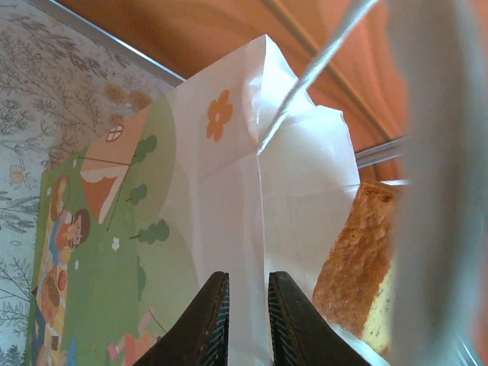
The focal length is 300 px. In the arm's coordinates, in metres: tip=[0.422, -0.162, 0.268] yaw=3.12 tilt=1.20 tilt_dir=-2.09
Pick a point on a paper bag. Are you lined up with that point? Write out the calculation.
Paper bag: at (171, 201)
Where the gripper would land if lowered vertically: (5, 319)
Error right in the picture ≈ 0.011 m
Error up in the picture ≈ 0.052 m
Picture right, in the arm's axes = (cos(yaw), sin(yaw)) = (cos(3.12), sin(3.12)) = (-1.000, 0.022)
Picture up, in the arm's axes = (-sin(yaw), cos(yaw)) = (-0.022, -1.000)
Move = error right * picture right + error up * picture up = 0.011 * (-1.000, 0.022) + 0.052 * (-0.022, -1.000) = (-0.012, -0.052) m
New position = tip + move = (0.422, -0.162) + (-0.012, -0.052) = (0.410, -0.214) m
Distance to move = sqrt((-0.012)^2 + (-0.052)^2) = 0.053 m
Lined up (within 0.02 m)? 0.053 >= 0.02, so no
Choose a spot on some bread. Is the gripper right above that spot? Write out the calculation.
Bread: at (353, 287)
Where the gripper would land if lowered vertically: (5, 319)
Error right in the picture ≈ 0.118 m
Error up in the picture ≈ 0.015 m
Picture right, in the arm's axes = (cos(yaw), sin(yaw)) = (cos(3.12), sin(3.12)) = (-1.000, 0.022)
Picture up, in the arm's axes = (-sin(yaw), cos(yaw)) = (-0.022, -1.000)
Move = error right * picture right + error up * picture up = 0.118 * (-1.000, 0.022) + 0.015 * (-0.022, -1.000) = (-0.118, -0.012) m
New position = tip + move = (0.422, -0.162) + (-0.118, -0.012) = (0.304, -0.174) m
Distance to move = sqrt((-0.118)^2 + (-0.012)^2) = 0.119 m
Lined up (within 0.02 m)? 0.119 >= 0.02, so no
